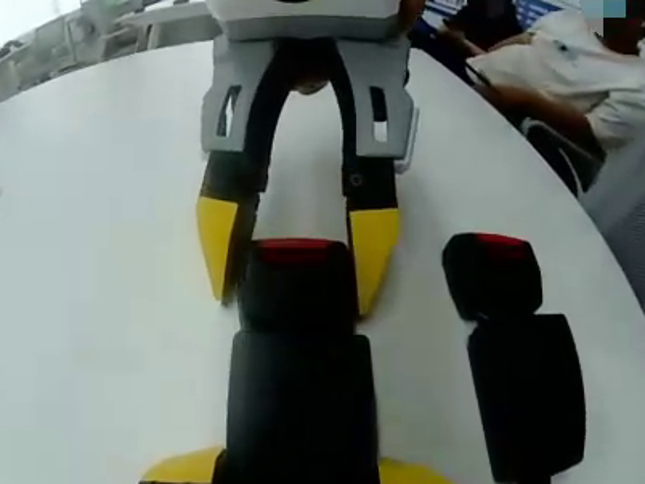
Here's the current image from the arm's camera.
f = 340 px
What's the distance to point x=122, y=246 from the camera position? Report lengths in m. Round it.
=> 0.18 metres
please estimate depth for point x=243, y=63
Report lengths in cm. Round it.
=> 15 centimetres
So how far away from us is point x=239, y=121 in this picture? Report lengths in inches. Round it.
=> 6 inches
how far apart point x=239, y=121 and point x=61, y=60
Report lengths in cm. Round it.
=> 362 centimetres
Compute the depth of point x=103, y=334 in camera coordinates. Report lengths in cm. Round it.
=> 14 centimetres
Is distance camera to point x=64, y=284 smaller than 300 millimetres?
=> yes
